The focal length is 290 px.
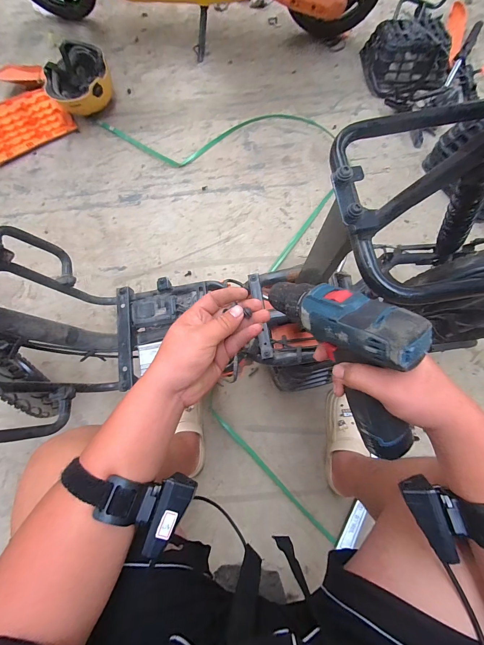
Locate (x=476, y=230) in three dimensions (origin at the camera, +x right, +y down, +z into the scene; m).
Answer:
(0.831, -0.324, 1.016)

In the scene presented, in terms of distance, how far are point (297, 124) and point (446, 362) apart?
1038 mm

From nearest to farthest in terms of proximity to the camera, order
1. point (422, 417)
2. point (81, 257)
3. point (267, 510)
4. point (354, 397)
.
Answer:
point (422, 417), point (354, 397), point (267, 510), point (81, 257)

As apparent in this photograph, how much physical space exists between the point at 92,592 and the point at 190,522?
1.770ft

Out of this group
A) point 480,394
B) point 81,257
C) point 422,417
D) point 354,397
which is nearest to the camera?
point 422,417

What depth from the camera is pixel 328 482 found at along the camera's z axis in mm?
783

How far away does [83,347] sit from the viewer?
578 mm

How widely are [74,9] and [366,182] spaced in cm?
151.4

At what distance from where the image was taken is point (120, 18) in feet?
4.21

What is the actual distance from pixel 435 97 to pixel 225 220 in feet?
3.09

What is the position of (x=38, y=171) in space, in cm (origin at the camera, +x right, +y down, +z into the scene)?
(-76.7, -56.7, 107.9)

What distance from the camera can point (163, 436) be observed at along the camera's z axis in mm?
294

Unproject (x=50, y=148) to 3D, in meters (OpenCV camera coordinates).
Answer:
(-0.736, -0.670, 1.104)

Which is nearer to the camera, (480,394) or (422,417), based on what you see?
(422,417)

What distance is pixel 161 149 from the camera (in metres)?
1.10

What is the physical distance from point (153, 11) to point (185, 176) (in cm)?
89.9

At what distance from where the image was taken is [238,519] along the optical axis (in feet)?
2.45

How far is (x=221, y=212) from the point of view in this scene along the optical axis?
1022 mm

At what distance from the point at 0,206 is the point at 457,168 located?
136.2cm

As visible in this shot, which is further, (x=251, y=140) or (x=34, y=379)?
(x=251, y=140)

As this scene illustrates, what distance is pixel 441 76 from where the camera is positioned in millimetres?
1152

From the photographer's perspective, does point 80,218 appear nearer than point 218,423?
No

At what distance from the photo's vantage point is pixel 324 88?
3.869 ft
